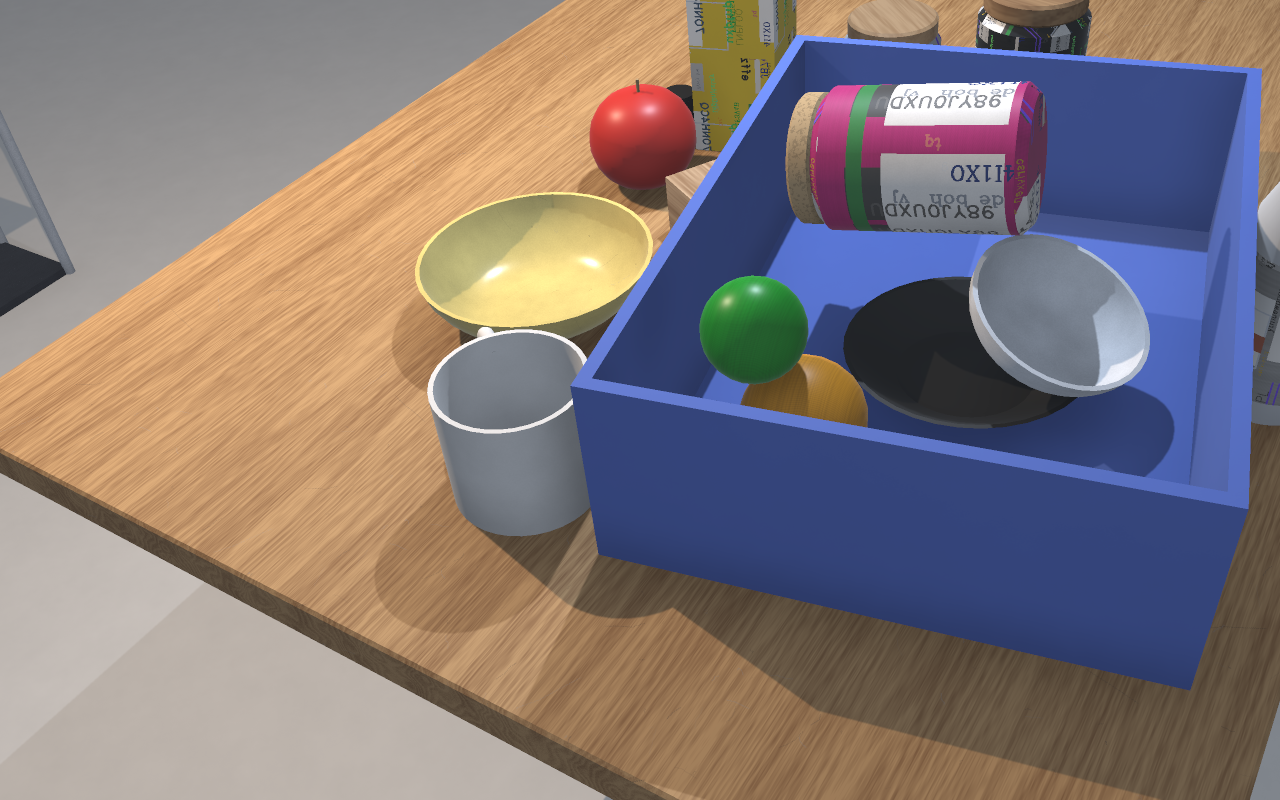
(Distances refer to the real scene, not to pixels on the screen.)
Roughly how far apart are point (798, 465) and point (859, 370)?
176 mm

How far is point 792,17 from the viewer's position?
3.154ft

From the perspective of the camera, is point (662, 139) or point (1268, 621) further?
point (662, 139)

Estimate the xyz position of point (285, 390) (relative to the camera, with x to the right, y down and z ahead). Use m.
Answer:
(-0.233, -0.006, 0.809)

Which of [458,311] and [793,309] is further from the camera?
[458,311]

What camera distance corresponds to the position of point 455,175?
3.302ft

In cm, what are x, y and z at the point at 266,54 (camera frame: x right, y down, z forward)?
(-88.2, -81.6, 291.1)

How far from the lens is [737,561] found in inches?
24.91

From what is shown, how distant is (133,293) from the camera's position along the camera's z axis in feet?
3.004

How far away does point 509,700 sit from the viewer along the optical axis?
1.981 feet

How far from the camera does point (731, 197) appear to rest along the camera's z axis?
30.04 inches

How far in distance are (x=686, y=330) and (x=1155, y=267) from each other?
332 millimetres

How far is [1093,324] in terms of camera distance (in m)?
0.723

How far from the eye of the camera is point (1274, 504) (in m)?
0.655

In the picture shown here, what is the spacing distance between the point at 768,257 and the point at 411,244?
0.271 m

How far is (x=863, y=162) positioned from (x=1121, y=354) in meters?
0.184

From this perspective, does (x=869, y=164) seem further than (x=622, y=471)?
Yes
